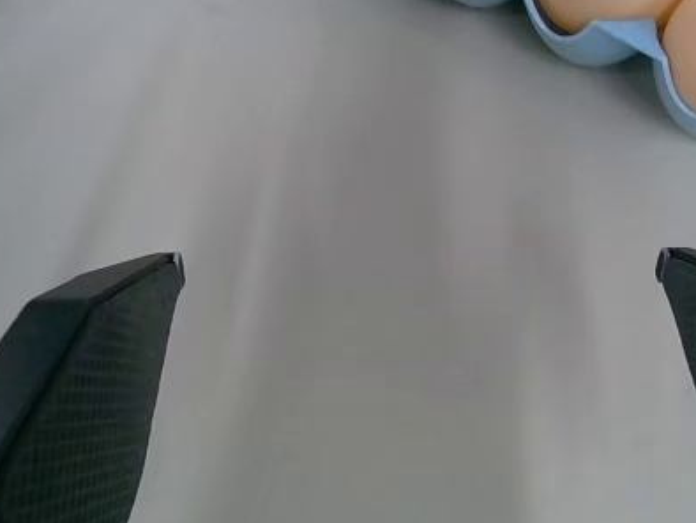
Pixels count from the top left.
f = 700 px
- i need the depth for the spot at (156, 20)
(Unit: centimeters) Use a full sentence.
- From the viewpoint of this photo, the spot at (156, 20) is 25.9cm away.
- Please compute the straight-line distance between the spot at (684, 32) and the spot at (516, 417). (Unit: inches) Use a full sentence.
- The segment joining the spot at (684, 32) and the spot at (516, 417) has a length of 4.3in.
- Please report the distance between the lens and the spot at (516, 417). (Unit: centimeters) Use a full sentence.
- The camera sees the spot at (516, 417) at a depth of 15.7cm.
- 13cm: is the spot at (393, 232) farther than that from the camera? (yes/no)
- Yes
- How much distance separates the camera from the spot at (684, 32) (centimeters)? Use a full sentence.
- Along the camera's viewing axis, the spot at (684, 32) is 17.4cm out.
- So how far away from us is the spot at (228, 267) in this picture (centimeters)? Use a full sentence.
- The range from the camera to the spot at (228, 267) is 19.2cm.
